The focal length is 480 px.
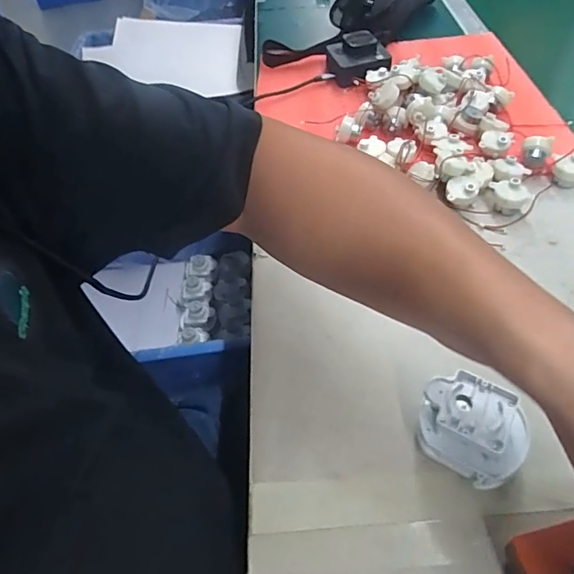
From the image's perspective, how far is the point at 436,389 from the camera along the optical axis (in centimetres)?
33.2

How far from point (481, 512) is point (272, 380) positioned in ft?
0.557

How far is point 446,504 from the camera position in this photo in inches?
13.00

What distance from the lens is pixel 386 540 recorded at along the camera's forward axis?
32.5 cm

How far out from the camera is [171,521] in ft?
1.070

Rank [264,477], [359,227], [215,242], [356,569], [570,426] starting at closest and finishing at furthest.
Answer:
1. [570,426]
2. [359,227]
3. [356,569]
4. [264,477]
5. [215,242]

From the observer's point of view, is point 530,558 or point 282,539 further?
point 282,539

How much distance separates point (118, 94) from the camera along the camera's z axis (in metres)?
0.259

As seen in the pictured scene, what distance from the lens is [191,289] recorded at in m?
0.976

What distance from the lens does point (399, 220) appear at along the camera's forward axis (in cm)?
25.8

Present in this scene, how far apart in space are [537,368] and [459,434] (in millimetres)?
115

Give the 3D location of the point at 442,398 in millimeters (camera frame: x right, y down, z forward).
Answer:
(103, 72, 325)

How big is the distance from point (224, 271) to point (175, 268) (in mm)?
121

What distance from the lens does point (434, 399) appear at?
1.071 feet

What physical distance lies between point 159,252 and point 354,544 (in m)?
0.234

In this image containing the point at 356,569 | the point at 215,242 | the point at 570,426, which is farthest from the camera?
the point at 215,242

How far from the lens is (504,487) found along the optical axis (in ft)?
1.089

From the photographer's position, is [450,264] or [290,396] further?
[290,396]

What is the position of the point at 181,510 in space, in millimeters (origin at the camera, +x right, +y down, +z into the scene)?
(-69, 145, 340)

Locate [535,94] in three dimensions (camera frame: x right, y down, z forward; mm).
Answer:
(331, -257, 611)

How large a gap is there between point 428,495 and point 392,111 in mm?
408

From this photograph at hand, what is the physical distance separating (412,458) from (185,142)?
0.855ft

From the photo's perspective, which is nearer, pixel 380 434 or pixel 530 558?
pixel 530 558
